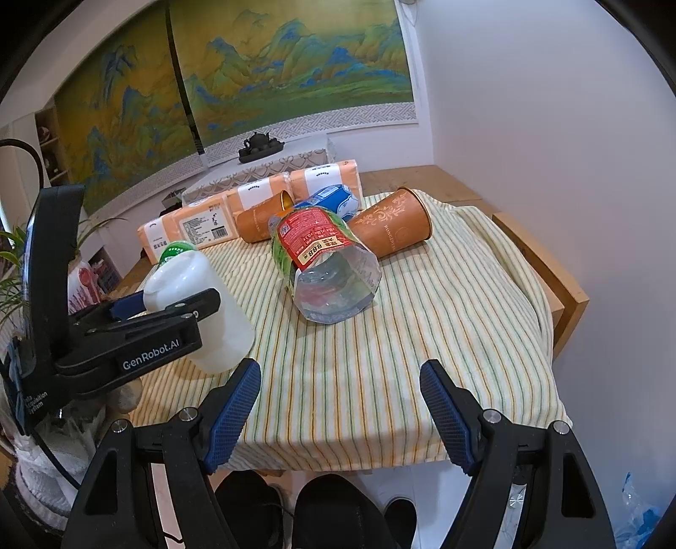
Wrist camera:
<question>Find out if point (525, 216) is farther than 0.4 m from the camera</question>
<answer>Yes.</answer>
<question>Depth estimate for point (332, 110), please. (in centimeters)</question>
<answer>Approx. 139.3 cm.</answer>
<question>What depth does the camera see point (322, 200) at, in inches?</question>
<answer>Approx. 13.4 in.</answer>
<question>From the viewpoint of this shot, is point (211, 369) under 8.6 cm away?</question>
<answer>No.</answer>
